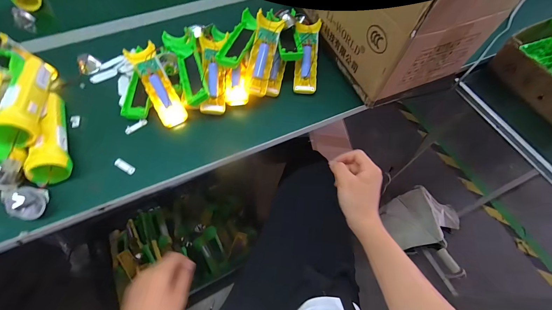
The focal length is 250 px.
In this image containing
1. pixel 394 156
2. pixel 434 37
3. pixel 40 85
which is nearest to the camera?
pixel 434 37

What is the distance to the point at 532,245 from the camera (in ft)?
3.831

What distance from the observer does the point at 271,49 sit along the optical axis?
454 millimetres

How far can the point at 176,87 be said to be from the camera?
1.520 ft

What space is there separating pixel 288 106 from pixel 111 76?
1.174 ft

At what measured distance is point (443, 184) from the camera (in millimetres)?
1318

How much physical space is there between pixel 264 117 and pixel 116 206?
0.295 meters

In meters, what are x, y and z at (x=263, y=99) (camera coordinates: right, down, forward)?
(-0.025, -0.107, 0.490)

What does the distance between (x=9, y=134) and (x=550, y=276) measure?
1818mm

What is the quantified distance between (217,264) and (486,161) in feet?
4.943

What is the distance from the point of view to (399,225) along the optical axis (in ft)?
3.199

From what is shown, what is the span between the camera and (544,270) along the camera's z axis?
109.9cm

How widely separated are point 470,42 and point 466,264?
131.1 cm

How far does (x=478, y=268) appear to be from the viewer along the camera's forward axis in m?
1.225

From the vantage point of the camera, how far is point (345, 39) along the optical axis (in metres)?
0.460

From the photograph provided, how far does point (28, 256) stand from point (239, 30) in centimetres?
124.7

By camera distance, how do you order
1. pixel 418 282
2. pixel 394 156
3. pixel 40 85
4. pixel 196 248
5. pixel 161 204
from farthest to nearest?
pixel 394 156, pixel 161 204, pixel 196 248, pixel 40 85, pixel 418 282

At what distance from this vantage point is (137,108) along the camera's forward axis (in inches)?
18.20

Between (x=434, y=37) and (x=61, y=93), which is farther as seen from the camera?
(x=61, y=93)

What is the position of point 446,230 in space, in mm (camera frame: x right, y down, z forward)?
(702, 309, 1034)

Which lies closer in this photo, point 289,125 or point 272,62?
point 272,62

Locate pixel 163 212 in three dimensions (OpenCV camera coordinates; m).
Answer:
(-0.506, 0.258, 1.126)

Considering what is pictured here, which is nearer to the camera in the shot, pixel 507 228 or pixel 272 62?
pixel 272 62
